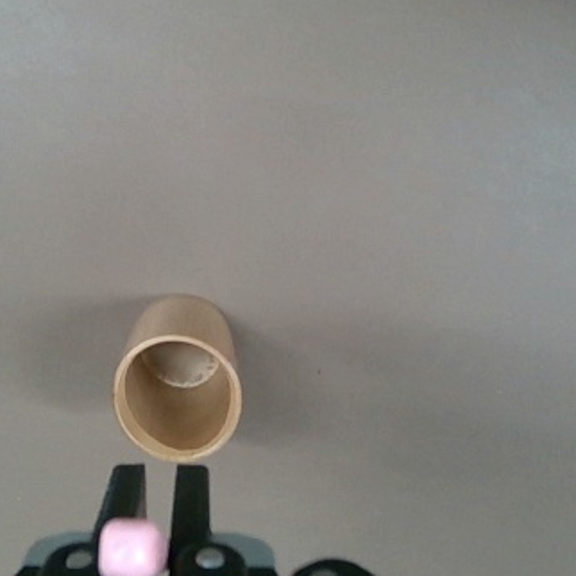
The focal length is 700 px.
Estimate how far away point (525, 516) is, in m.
0.568
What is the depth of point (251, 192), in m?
0.523
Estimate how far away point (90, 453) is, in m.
0.555
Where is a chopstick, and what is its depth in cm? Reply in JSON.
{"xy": [131, 550], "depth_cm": 12.0}
